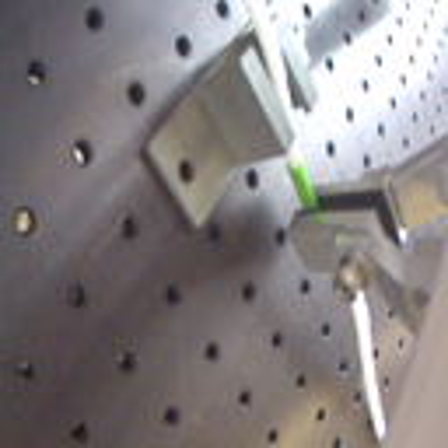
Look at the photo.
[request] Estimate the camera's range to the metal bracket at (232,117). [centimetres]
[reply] 13.0 cm.
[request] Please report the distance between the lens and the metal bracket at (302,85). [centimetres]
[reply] 13.1 cm.
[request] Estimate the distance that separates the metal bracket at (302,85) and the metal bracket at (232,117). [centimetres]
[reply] 2.8 cm.
